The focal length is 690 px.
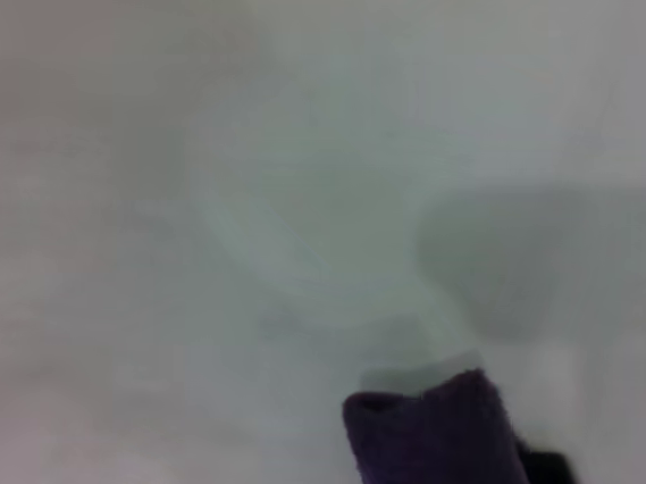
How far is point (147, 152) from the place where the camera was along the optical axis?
23.2 cm

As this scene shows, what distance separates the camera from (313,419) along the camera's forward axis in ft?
0.728

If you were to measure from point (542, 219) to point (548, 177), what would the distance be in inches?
0.58

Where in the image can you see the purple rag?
[444,460]

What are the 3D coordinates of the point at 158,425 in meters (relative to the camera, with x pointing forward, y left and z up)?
(0.218, 0.052, -0.058)

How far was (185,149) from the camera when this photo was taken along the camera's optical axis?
23.3 centimetres

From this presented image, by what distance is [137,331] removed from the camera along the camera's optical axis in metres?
0.222

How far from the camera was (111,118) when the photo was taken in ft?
0.766

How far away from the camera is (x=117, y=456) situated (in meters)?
0.216

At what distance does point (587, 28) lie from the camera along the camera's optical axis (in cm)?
24.3

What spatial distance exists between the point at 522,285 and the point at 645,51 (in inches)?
3.69

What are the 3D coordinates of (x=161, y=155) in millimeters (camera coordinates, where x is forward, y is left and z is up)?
(232, 54, 29)

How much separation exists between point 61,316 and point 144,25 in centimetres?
10.1

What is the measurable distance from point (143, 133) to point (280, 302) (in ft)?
0.239

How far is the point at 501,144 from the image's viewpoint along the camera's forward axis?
24.0cm
